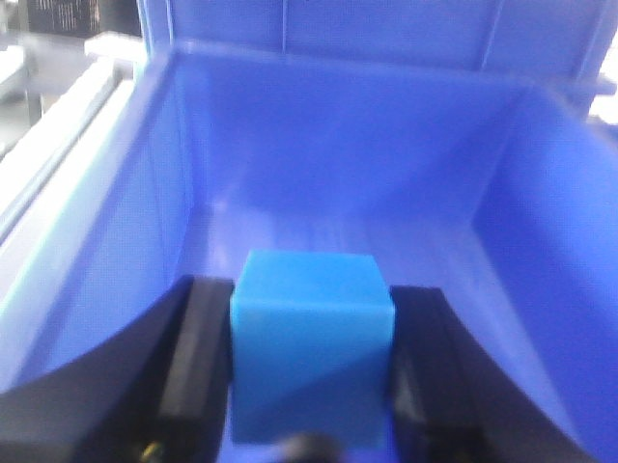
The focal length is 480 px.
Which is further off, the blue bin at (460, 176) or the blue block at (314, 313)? The blue bin
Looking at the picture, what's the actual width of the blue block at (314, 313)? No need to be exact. 0.03 m
